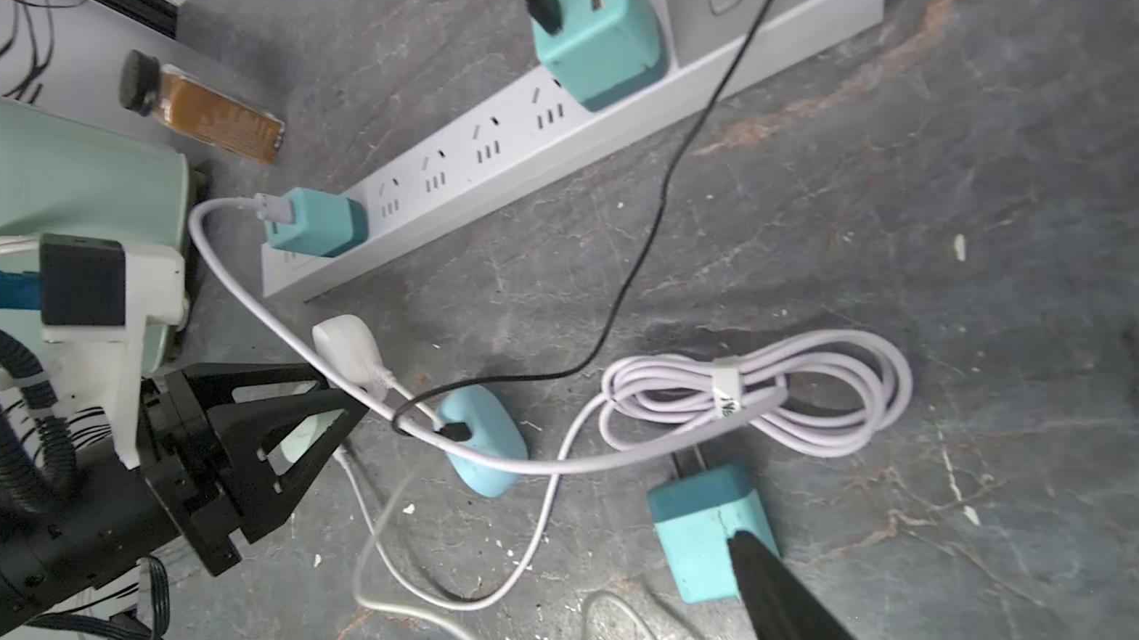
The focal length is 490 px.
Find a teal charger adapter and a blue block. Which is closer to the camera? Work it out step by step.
Teal charger adapter: at (318, 223), depth: about 32.0 cm
Blue block: at (705, 505), depth: about 20.5 cm
Compare the depths: 20.5 < 32.0
Closer: blue block
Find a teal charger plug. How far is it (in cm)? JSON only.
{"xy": [604, 54], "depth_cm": 21.2}
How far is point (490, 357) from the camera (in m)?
0.307
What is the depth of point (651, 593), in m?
0.233
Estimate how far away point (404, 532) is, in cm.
31.1
